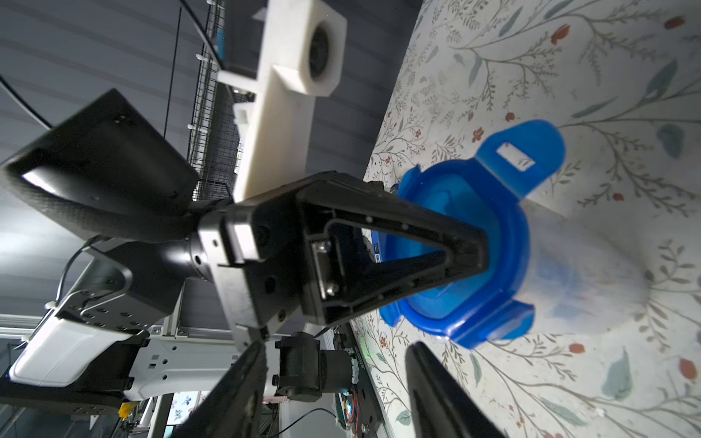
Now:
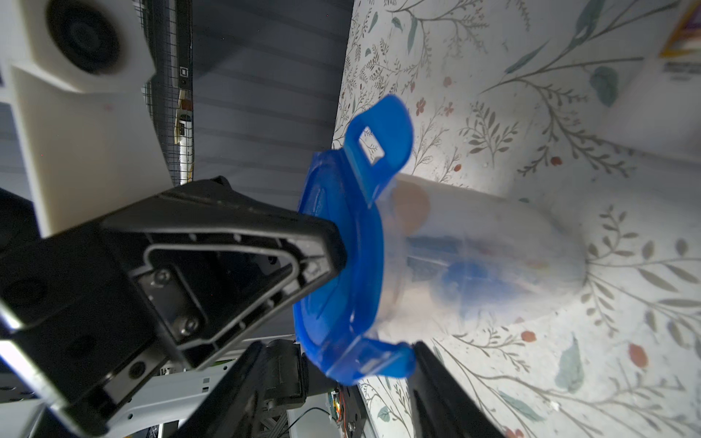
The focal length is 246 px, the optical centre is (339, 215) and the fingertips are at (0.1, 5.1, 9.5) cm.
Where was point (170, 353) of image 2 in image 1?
[308, 308]
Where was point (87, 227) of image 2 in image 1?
[287, 195]
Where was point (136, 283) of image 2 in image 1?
[308, 245]
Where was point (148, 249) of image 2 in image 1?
[330, 221]
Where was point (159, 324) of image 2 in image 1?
[312, 282]
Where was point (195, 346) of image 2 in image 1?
[335, 306]
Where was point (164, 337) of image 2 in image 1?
[313, 293]
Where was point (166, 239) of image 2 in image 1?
[345, 217]
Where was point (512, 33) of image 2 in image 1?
[582, 84]
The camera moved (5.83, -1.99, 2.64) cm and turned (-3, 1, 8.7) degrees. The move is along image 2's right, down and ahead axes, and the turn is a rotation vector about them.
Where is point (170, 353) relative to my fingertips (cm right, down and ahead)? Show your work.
Same point in image 1: (308, 308)
Lens distortion: small
Corrected for the turn = (308, 308) rotated by (3, -1, -8.7) degrees = (317, 298)
Parallax in x = 317 − 170 = 147 px
Pixels from centre = 317 − 339 = -22 px
Depth = (focal length × move right − pixels from centre × move ahead) / parallax = (246 × 5.83 − (-22) × 2.64) / 147 = (1434.18 − (-58.08)) / 147 = 1492.26 / 147 = 10.2 cm
Right of the camera ≈ -7.1 cm
Down from the camera ≈ 5.4 cm
Offset = (right, down, depth) − fingertips = (-7.1, 5.4, 10.2) − (0.1, 5.1, 9.5) = (-7.2, 0.3, 0.7) cm
Between the fingers? no
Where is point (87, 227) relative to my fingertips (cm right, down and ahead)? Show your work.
Same point in image 1: (287, 195)
Lens distortion: small
Corrected for the turn = (287, 195) rotated by (3, -1, -8.7) degrees = (279, 190)
Parallax in x = 279 − 87 = 192 px
Pixels from centre = 279 − 339 = -60 px
Depth = (focal length × move right − pixels from centre × move ahead) / parallax = (246 × 5.83 − (-60) × 2.64) / 192 = (1434.18 − (-158.4)) / 192 = 1592.58 / 192 = 8.3 cm
Right of the camera = (x − centre x) × depth / focal length = (87 − 339) × 8.3 / 246 = -8.5 cm
Down from the camera = (y − centre y) × depth / focal length = (227 − 215) × 8.3 / 246 = 0.4 cm
Offset = (right, down, depth) − fingertips = (-8.5, 0.4, 8.3) − (0.1, 5.1, 9.5) = (-8.6, -4.7, -1.2) cm
Between the fingers? no
